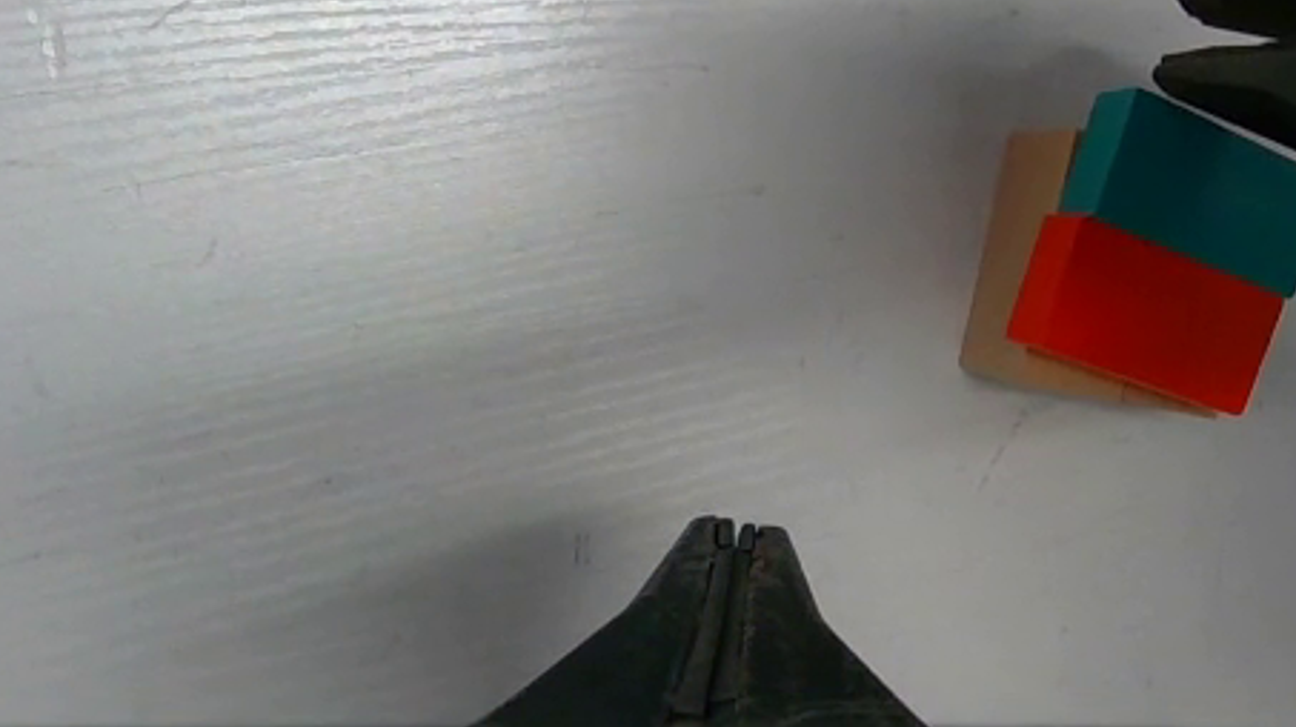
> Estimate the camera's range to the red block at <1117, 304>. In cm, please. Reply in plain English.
The distance between the lens and the red block at <1117, 304> is 20.7 centimetres.
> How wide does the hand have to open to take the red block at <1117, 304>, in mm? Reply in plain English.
The breadth of the red block at <1117, 304> is about 25 millimetres.
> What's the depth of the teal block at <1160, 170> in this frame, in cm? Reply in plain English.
The z-distance from the camera to the teal block at <1160, 170> is 20.4 centimetres.
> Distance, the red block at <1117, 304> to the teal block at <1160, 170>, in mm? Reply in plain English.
Straight-line distance, the red block at <1117, 304> to the teal block at <1160, 170>: 25 millimetres.
